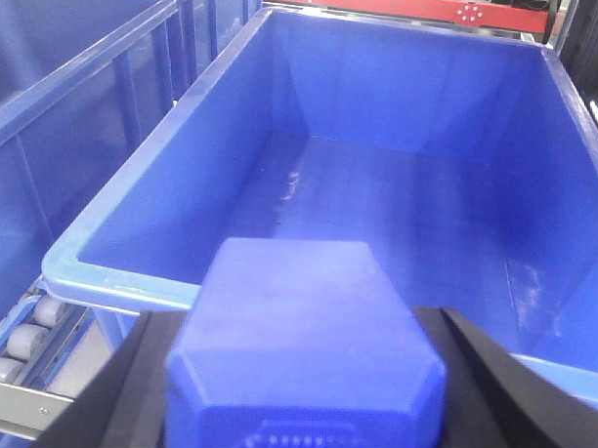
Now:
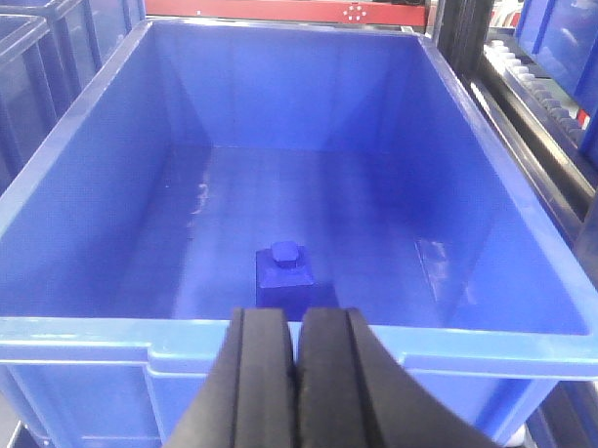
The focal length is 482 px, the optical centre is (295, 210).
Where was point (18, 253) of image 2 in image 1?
[133, 214]
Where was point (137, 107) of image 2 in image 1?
[247, 92]
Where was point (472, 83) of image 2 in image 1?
[592, 101]
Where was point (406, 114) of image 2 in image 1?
[516, 128]
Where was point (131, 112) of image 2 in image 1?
[241, 96]
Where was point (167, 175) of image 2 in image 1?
[264, 158]
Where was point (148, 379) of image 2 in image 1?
hidden
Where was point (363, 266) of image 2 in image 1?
[446, 278]
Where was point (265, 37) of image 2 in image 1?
[379, 34]
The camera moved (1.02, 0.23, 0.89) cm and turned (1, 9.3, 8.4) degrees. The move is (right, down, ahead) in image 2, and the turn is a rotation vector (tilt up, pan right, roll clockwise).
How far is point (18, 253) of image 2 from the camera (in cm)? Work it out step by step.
In image 1: (133, 214)
Lens distortion: small
Without the rotation = (133, 214) rotated by (-1, -9.3, -8.4) degrees = (43, 254)
Disparity in x = 43 - 18 = 25 px
Pixels from centre = 43 - 295 = -252 px
Depth = (focal length × move right - pixels from centre × move ahead) / disparity = (482 × 1.02 - (-252) × 0.89) / 25 = (491.64 - (-224.28)) / 25 = 715.92 / 25 = 28.6 cm
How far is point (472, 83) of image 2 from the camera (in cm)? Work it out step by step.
In image 1: (592, 101)
Lens distortion: small
Without the rotation = (592, 101) rotated by (-1, -9.3, -8.4) degrees = (476, 85)
Disparity in x = 476 - 472 = 4 px, too small to triangulate
Depth ≈ 88.5 cm
